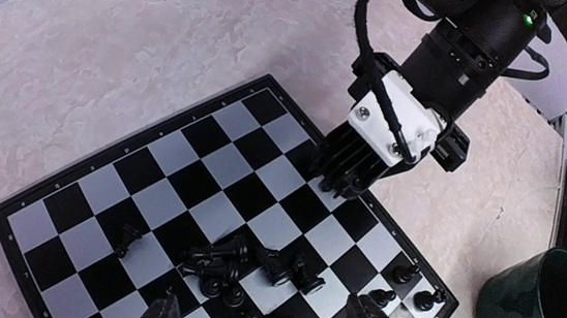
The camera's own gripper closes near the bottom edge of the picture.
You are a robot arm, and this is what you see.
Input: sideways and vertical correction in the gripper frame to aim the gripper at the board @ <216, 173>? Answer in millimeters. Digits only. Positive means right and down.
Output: [-33, 68]
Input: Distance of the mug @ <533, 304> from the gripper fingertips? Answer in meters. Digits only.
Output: 0.259
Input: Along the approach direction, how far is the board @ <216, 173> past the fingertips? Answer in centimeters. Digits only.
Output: 18.2
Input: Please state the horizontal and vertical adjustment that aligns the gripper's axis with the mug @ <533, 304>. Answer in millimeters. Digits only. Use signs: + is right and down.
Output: [217, 126]
